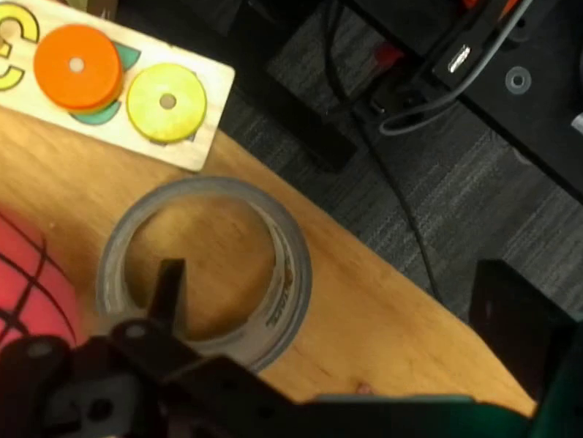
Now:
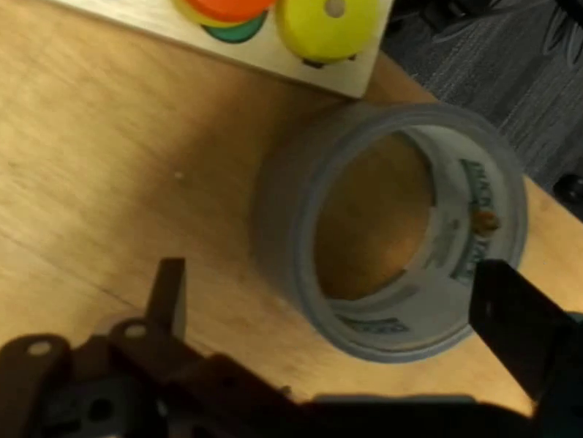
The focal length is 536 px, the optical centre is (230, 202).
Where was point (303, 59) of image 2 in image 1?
[150, 139]
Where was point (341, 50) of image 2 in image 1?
[175, 134]
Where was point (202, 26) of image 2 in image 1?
[69, 112]
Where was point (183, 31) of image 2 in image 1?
[55, 116]
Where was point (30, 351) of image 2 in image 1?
on the gripper
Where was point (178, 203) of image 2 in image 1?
[52, 247]
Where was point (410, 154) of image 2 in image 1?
[253, 222]
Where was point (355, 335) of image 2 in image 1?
hidden
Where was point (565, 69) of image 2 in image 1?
out of view
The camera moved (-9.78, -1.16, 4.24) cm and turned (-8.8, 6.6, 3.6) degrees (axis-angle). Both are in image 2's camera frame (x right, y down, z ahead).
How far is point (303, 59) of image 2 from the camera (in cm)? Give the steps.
Same point in image 1: (150, 139)
Lens distortion: small
Corrected for the turn = (150, 139) rotated by (8.8, -6.6, -3.6) degrees = (75, 58)
Shift in x = 75 - 303 = -228 px
Pixels from centre = 75 - 230 = -155 px
Depth = (focal length * move right - pixels from centre * move ahead) / shift = (536 * (-9.78) - (-155) * 4.24) / (-228) = (-5242.08 - (-657.2)) / (-228) = -4584.88 / (-228) = 20.1 cm
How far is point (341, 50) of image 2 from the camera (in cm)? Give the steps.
Same point in image 1: (175, 134)
Lens distortion: small
Corrected for the turn = (175, 134) rotated by (8.8, -6.6, -3.6) degrees = (102, 52)
Shift in x = 102 - 341 = -239 px
Pixels from centre = 102 - 230 = -128 px
Depth = (focal length * move right - pixels from centre * move ahead) / shift = (536 * (-9.78) - (-128) * 4.24) / (-239) = (-5242.08 - (-542.72)) / (-239) = -4699.36 / (-239) = 19.7 cm
